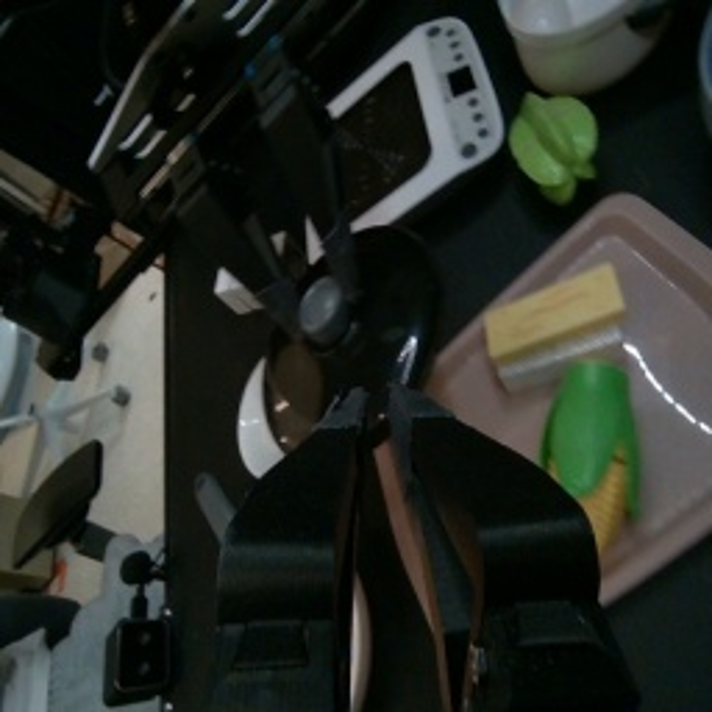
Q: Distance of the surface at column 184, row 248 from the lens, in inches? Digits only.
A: 26.1
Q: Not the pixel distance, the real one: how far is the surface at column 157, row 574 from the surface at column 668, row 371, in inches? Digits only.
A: 18.2
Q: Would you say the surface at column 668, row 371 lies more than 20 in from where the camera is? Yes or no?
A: No.
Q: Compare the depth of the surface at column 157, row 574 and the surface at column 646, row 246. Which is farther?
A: surface at column 157, row 574
